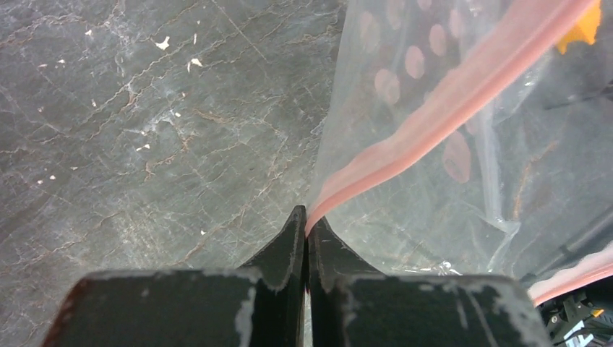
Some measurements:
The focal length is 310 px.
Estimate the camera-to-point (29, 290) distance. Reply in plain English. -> Somewhere near 20.2 centimetres.
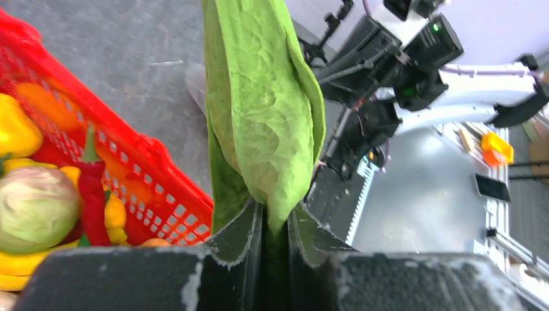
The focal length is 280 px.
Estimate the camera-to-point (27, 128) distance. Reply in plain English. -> Somewhere near 38.0 centimetres.
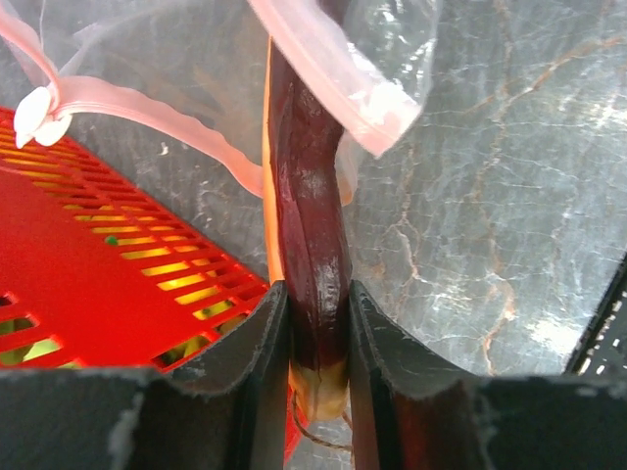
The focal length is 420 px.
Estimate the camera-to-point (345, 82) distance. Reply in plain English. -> Somewhere near 12.1 centimetres.
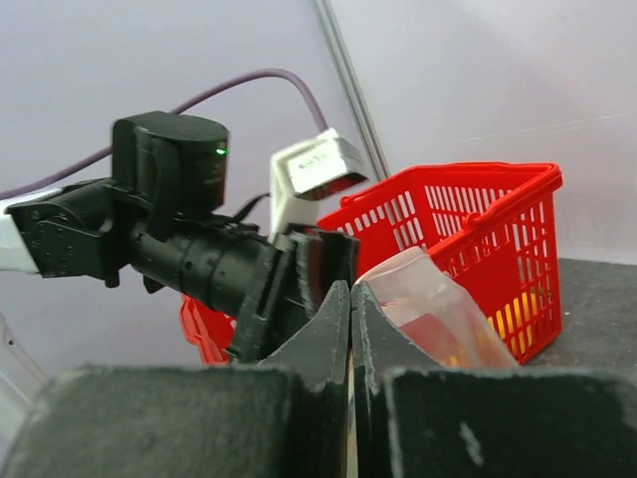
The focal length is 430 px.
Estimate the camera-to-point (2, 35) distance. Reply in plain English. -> Somewhere near 70.2 centimetres.
